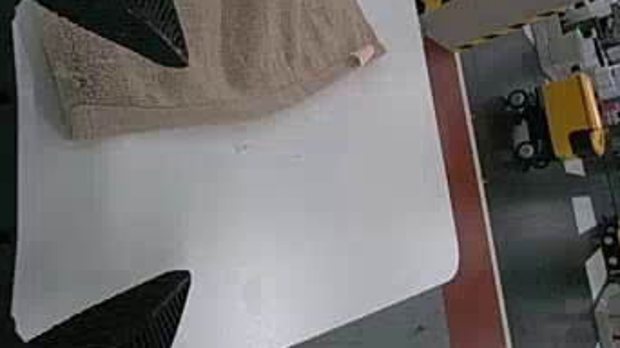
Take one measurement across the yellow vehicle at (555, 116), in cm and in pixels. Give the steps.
Real span ≈ 75.2 cm
Edge pixels: (549, 82), (564, 160)
Apparent span = √((564 - 549)² + (160 - 82)²) = 79 px
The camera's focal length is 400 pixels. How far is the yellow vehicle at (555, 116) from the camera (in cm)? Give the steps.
Distance from the camera = focal length · real span / apparent span = 400 · 75.2 / 79 = 380.8 cm
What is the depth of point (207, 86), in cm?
25.5
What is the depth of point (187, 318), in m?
0.22
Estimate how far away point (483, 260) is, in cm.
271.1
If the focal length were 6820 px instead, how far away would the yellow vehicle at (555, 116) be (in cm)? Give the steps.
Distance from the camera = focal length · real span / apparent span = 6820 · 75.2 / 79 = 6491.9 cm
